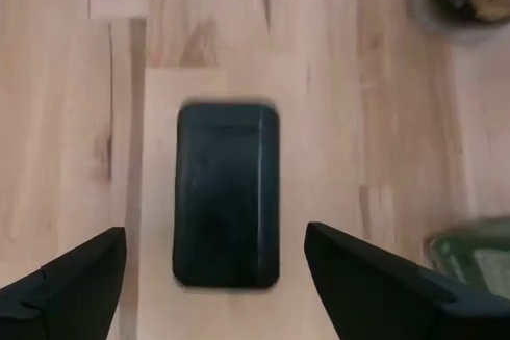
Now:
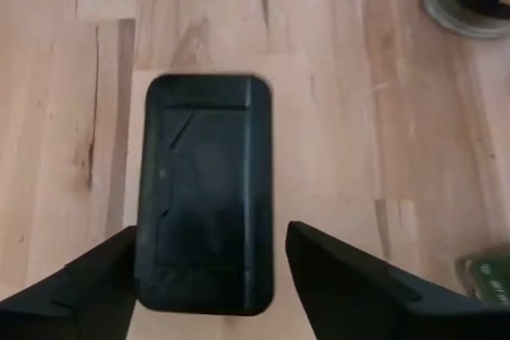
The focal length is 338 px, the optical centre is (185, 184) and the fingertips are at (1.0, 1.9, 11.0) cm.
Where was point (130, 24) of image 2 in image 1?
[141, 23]
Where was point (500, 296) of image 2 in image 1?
[456, 271]
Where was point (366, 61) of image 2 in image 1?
[357, 61]
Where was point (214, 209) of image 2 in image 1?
[234, 208]
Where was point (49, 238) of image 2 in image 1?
[75, 224]
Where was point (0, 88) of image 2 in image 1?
[20, 85]
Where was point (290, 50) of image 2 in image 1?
[290, 49]
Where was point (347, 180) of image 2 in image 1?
[336, 169]
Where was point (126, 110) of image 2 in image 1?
[140, 106]
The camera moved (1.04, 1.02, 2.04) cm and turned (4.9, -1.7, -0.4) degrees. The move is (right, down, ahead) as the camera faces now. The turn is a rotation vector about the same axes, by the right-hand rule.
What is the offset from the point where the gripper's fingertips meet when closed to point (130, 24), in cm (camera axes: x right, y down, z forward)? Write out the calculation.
Same point in image 1: (141, 23)
Lens distortion: small
With the camera's turn undone = (141, 23) rotated by (-4.9, 1.7, 0.4) degrees = (154, 57)
Shift in y = 57 - 24 = 33 px
Pixels from centre = 57 - 184 = -127 px
Depth = (focal length × move down - pixels from centre × move ahead) / shift = (338 × 1.02 - (-127) × 2.04) / 33 = (344.76 - (-259.08)) / 33 = 603.84 / 33 = 18.3 cm
Right of the camera = (x - centre x) × depth / focal length = (130 - 185) × 18.3 / 338 = -3.0 cm
Down from the camera = (y - centre y) × depth / focal length = (24 - 184) × 18.3 / 338 = -8.7 cm
From the fingertips = (right, down, depth) - fingertips = (-3.0, -8.7, 18.3) - (1.0, 1.9, 11.0) = (-4.0, -10.6, 7.3) cm
Between the fingers? no
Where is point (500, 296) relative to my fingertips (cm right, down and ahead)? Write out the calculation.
Same point in image 1: (456, 271)
Lens distortion: small
With the camera's turn undone = (456, 271) rotated by (-4.9, 1.7, 0.4) degrees = (480, 307)
Shift in x = 480 - 500 = -20 px
Pixels from centre = 480 - 185 = 295 px
Depth = (focal length × move right - pixels from centre × move ahead) / shift = (338 × 1.04 - 295 × 2.04) / (-20) = (351.52 - 601.8) / (-20) = -250.28 / (-20) = 12.5 cm
Right of the camera ≈ 11.8 cm
Down from the camera ≈ 4.2 cm
From the fingertips = (right, down, depth) - fingertips = (11.8, 4.2, 12.5) - (1.0, 1.9, 11.0) = (10.8, 2.3, 1.5) cm
Between the fingers? no
